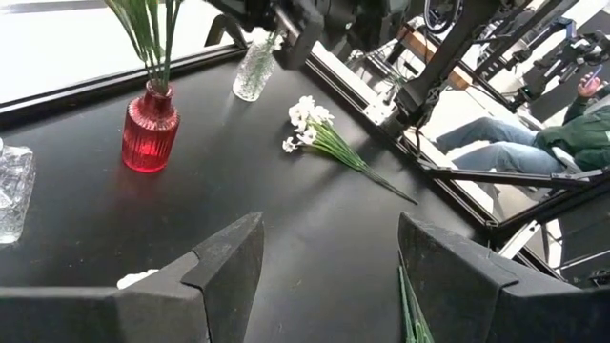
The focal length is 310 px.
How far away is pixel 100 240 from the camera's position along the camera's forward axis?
0.342 metres

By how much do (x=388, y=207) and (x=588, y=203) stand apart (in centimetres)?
41.0

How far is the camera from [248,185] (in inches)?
19.32

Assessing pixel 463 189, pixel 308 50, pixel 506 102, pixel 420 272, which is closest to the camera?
pixel 420 272

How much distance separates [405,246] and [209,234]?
35.5 cm

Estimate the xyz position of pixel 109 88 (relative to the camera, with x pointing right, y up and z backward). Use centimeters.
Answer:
(-29.6, 12.9, -45.7)

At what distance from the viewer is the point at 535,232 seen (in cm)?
70.8

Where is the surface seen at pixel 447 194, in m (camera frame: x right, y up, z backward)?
(0.356, -0.052, -0.780)

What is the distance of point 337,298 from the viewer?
447 millimetres

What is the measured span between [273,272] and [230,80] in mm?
401

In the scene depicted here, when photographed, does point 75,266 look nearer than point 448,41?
Yes

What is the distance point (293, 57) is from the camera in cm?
28.0

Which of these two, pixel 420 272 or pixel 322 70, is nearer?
pixel 420 272

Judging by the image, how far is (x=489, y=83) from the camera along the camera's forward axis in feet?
6.479

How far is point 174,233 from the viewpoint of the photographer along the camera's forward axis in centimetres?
38.7

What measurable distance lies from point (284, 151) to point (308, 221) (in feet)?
0.481

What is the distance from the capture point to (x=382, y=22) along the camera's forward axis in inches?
14.31
